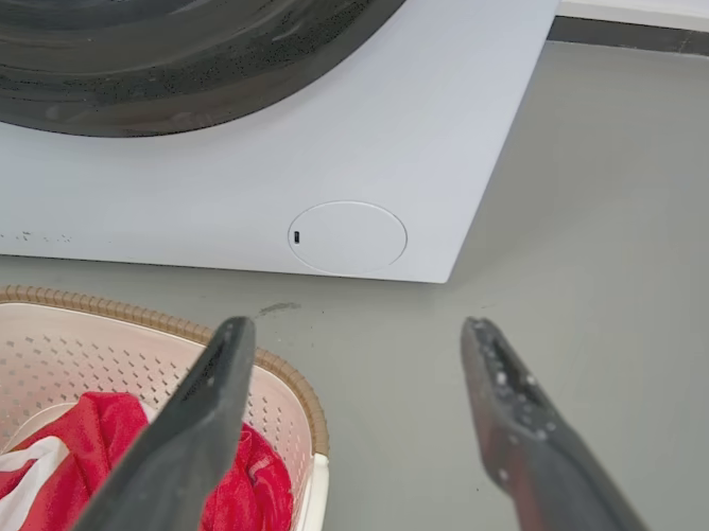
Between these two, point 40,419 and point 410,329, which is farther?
point 410,329

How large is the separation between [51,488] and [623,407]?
524mm

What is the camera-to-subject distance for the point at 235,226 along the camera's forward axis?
0.513 meters

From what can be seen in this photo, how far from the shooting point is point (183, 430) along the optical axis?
8.2 centimetres

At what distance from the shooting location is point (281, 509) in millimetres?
411

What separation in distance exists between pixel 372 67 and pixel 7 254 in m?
0.448

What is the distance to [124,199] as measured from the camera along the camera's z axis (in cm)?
48.5

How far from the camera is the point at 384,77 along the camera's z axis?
1.252 feet

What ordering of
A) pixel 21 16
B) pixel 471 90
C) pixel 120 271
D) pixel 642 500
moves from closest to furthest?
pixel 21 16, pixel 471 90, pixel 642 500, pixel 120 271

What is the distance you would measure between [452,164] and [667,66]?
761mm

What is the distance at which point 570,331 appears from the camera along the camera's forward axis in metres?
0.591

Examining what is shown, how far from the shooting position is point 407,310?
59.3 cm

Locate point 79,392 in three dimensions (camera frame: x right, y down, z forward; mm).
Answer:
(-254, 117, 470)

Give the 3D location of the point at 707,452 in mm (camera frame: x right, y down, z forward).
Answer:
(353, 186, 509)

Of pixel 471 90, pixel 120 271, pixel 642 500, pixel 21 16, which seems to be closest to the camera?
pixel 21 16

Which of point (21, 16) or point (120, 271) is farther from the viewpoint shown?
point (120, 271)

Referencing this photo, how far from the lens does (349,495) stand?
0.457m

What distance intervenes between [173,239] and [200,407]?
474 mm

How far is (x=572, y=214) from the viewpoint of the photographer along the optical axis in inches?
27.96

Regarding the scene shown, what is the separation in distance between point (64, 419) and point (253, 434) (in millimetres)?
171

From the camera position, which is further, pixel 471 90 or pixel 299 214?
pixel 299 214

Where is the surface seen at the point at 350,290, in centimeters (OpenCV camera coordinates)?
(-0.5, 2.9, 60.4)

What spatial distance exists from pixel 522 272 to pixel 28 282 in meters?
0.569
